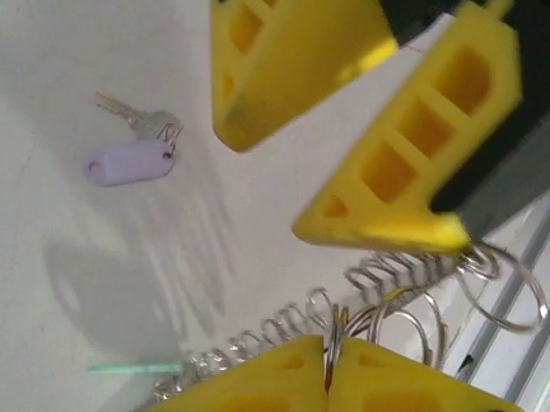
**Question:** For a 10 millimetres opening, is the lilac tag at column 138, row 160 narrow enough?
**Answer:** No.

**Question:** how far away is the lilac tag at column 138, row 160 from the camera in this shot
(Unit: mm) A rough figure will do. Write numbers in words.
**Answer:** Two hundred seventy-nine millimetres.

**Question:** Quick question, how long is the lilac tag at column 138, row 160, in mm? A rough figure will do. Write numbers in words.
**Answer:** Forty-eight millimetres.

